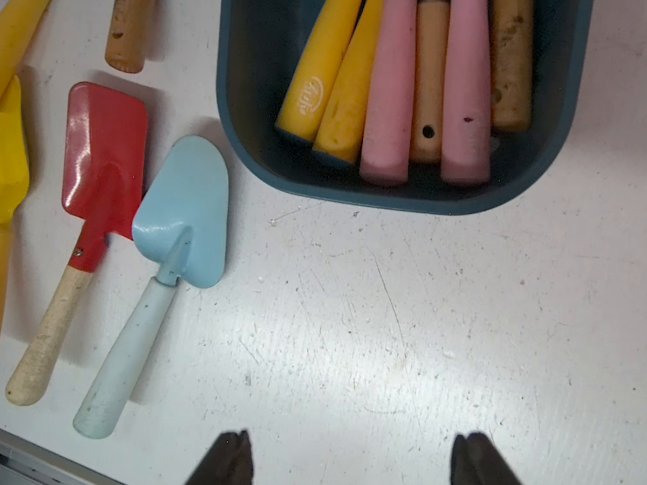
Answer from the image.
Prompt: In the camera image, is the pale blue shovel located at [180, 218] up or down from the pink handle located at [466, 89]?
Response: down

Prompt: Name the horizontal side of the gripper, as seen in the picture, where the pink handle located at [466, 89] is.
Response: right

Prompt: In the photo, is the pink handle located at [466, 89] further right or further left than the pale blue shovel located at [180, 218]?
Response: right

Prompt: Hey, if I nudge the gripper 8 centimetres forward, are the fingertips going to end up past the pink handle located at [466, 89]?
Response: No.

